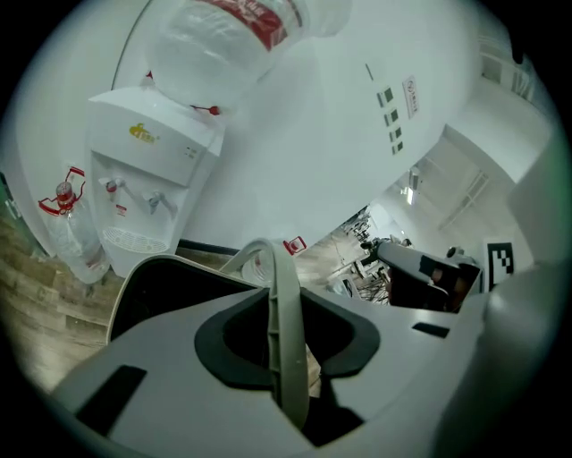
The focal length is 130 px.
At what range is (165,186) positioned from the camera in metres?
0.222

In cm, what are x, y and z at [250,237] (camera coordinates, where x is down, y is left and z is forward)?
(7.3, 24.4, 92.0)

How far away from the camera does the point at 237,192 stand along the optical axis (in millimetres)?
605

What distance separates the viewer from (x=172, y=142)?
16.7 centimetres

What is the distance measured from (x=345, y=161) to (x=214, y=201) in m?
0.704

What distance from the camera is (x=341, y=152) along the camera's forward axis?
0.593 meters

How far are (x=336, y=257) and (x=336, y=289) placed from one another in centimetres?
115.1

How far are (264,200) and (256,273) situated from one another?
517 millimetres

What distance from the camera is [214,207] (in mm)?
622

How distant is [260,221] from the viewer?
82.2 cm

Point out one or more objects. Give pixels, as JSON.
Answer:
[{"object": "handle", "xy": [282, 323]}]

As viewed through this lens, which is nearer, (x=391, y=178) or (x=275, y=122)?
(x=275, y=122)

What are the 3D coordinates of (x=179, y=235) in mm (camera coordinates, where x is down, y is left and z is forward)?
(28, 338, 363)

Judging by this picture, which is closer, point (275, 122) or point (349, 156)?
point (275, 122)

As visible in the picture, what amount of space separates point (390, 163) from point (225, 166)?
101.6cm

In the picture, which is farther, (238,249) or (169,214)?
(238,249)

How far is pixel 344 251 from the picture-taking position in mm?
3300

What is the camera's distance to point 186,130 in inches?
6.84
